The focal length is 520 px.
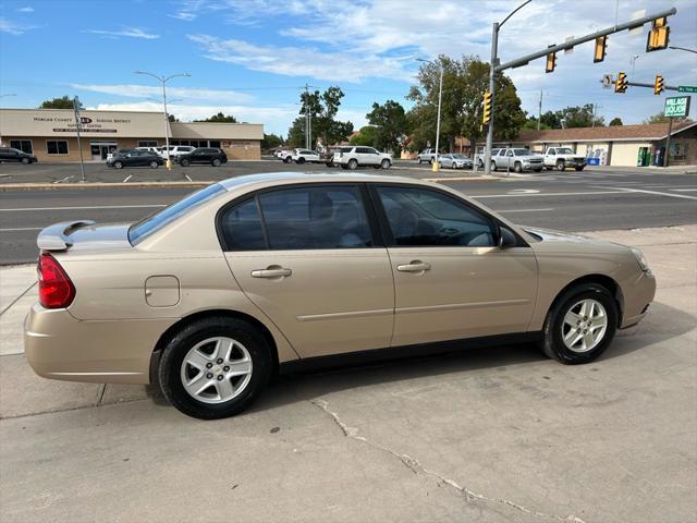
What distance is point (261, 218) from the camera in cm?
338

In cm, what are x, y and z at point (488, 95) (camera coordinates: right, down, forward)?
(767, -911, 2858)

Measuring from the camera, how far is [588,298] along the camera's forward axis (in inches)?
163

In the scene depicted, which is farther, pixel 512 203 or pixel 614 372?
pixel 512 203

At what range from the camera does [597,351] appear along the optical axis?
14.0 feet

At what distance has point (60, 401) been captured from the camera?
3.59 m

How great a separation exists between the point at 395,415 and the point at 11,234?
400 inches

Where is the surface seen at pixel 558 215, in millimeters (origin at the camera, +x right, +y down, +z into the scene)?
(5756, -1271, 14312)

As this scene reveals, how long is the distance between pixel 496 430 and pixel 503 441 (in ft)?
0.40

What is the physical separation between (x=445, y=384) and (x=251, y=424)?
1.46m

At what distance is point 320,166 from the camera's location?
166 ft

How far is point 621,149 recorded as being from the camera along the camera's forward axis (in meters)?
58.1

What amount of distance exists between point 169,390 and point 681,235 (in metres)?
10.9

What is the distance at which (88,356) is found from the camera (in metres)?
3.06

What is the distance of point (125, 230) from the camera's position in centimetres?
375

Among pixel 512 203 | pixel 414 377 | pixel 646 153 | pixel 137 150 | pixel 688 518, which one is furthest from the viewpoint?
pixel 646 153

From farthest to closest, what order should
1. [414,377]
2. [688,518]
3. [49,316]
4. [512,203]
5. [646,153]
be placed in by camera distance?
[646,153] > [512,203] > [414,377] > [49,316] > [688,518]

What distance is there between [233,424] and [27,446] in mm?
1175

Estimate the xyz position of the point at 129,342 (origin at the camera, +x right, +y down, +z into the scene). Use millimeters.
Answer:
(-1298, 480, 3084)

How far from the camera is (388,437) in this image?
123 inches

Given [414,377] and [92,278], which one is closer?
[92,278]

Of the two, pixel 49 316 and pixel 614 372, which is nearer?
pixel 49 316

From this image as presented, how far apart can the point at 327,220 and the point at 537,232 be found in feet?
6.20
